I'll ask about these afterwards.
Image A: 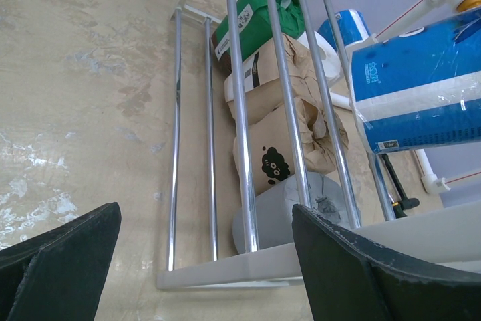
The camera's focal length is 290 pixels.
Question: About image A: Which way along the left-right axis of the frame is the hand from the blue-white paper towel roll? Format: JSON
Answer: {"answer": "left"}

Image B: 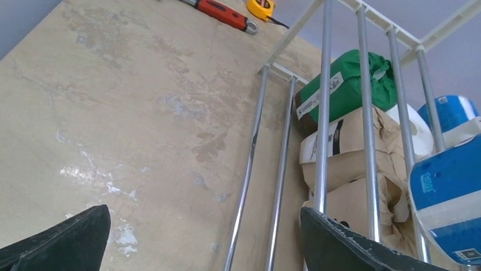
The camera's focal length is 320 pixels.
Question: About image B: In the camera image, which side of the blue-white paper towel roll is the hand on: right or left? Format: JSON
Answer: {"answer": "left"}

